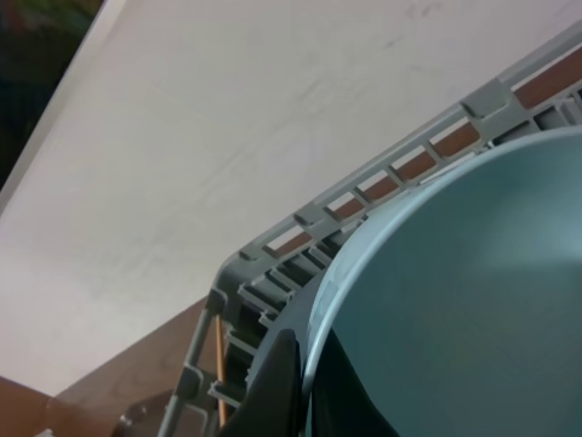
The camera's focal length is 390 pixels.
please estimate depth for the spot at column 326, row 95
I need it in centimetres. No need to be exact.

45 centimetres.

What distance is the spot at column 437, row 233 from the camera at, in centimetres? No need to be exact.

14 centimetres.

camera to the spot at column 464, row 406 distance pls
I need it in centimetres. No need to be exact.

14 centimetres.

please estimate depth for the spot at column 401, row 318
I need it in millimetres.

142 millimetres.

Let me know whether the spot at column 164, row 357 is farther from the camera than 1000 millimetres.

No.

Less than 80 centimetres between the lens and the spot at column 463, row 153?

Yes.

